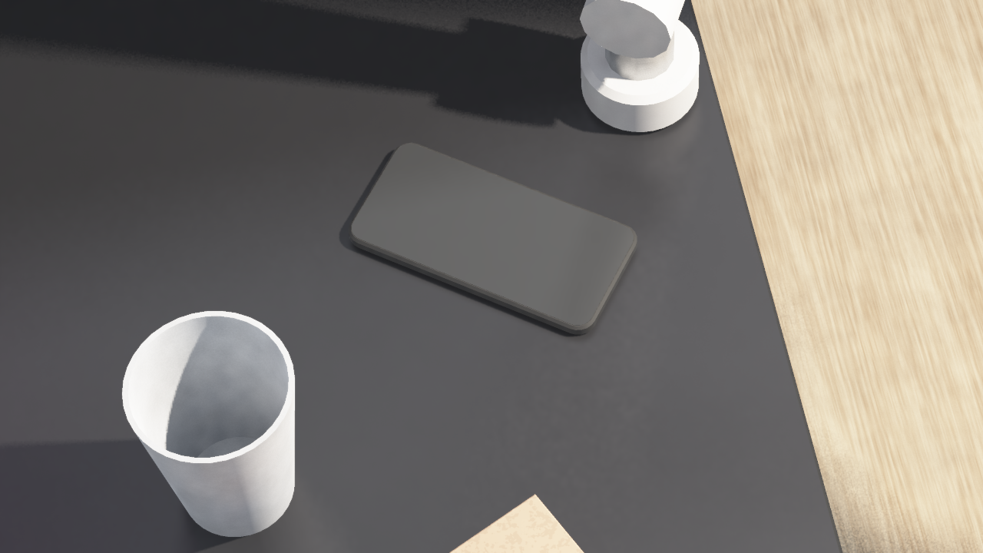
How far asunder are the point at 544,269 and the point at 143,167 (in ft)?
0.803

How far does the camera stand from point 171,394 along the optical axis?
136.4cm

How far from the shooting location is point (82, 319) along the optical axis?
57.73 inches

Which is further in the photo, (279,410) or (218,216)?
(218,216)

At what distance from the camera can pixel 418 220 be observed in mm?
1479

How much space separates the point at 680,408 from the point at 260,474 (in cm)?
24.0

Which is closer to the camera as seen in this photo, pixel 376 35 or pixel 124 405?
pixel 124 405

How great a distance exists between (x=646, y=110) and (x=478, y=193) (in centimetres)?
10.6

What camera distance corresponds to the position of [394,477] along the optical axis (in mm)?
1406

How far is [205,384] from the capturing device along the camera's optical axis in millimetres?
1376

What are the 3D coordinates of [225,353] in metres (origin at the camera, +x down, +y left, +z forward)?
(0.040, 0.138, 1.358)

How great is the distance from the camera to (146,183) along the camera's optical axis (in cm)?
151.1

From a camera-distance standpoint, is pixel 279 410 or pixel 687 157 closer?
pixel 279 410

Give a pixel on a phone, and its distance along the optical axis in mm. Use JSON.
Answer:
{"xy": [494, 237], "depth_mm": 1471}

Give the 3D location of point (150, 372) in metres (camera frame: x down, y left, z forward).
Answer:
(0.049, 0.174, 1.338)

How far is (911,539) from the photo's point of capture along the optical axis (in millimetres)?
2165

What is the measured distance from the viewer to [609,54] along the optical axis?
1.485 m

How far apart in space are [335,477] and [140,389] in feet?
0.430
